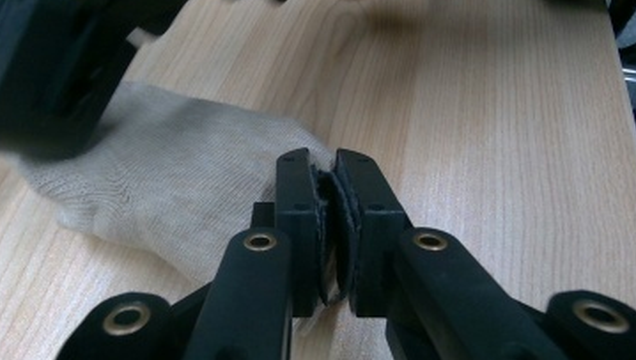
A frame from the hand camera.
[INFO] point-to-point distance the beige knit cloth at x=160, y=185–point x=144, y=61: 9.6 centimeters.
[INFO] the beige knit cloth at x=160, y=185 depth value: 9.3 centimeters.
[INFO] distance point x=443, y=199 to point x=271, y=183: 6.3 centimeters.
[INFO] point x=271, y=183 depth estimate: 9.8 centimeters.
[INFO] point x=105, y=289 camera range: 11.2 centimeters.
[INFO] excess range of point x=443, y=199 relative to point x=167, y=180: 3.6 centimeters.
